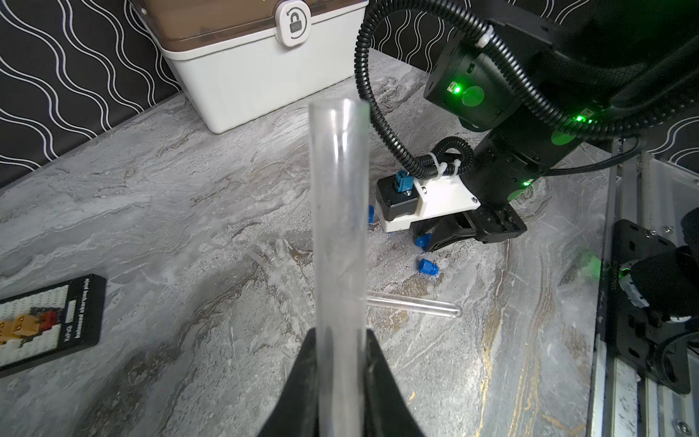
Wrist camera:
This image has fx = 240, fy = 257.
Which one's nearer, the point at <197, 414> or the point at <500, 296>?
Answer: point at <197, 414>
Which one's nearer, the point at <313, 41> or the point at <617, 300>?
Answer: point at <617, 300>
Which one's nearer, the point at <166, 284> or the point at <260, 52>?
Answer: point at <166, 284>
